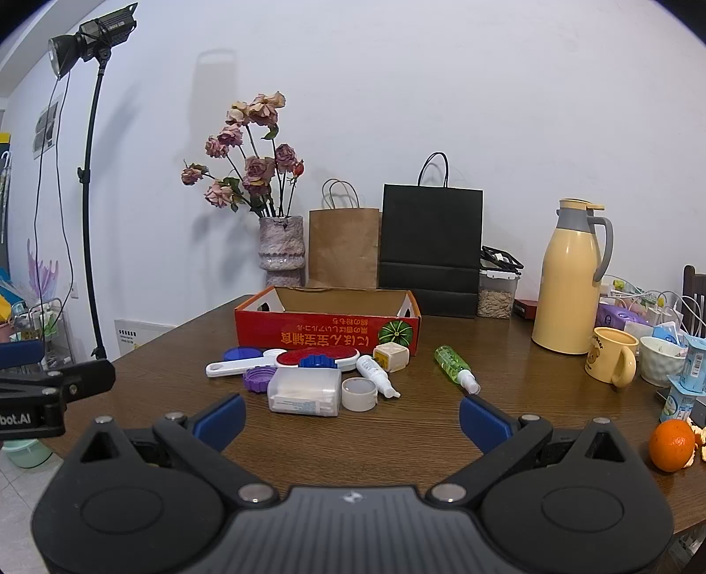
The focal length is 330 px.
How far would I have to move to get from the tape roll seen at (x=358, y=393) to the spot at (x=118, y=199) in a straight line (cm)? 134.2 cm
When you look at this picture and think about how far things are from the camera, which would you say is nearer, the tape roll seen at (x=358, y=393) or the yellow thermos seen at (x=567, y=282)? the tape roll
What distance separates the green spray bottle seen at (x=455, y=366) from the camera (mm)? 469 mm
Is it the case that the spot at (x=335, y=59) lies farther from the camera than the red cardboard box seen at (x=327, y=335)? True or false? true
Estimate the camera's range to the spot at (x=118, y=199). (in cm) 105.6 cm
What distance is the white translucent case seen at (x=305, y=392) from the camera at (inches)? 14.8 in
